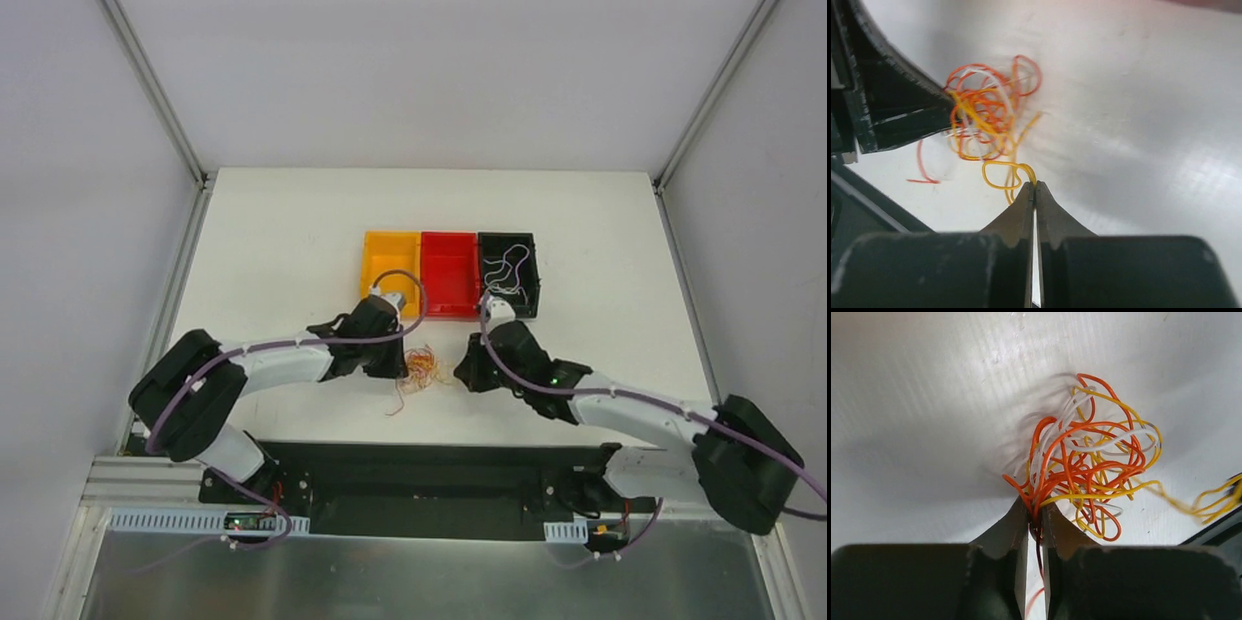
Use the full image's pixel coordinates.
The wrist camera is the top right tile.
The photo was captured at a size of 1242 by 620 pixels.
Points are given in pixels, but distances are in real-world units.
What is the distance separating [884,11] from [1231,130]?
0.349 meters

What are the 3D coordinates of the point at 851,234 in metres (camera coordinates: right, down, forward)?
(-0.241, 0.100, 0.322)

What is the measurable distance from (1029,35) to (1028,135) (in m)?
0.083

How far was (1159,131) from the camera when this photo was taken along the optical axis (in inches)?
6.78

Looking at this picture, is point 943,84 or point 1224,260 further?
point 943,84

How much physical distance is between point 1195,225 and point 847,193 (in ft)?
1.271

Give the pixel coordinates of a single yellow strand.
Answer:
(1003, 174)

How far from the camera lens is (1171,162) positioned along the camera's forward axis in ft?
0.559

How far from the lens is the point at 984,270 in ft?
0.102

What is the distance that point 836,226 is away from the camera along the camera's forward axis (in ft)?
1.096

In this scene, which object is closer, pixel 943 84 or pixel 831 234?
pixel 943 84

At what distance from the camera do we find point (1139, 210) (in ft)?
0.591

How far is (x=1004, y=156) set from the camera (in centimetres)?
22.3

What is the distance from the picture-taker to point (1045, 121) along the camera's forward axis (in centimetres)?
20.6

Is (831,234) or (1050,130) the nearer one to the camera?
(1050,130)

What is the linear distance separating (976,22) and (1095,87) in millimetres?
129

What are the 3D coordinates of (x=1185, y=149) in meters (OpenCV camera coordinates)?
(0.099, -0.006, 0.167)

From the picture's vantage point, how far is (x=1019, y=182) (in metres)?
0.220
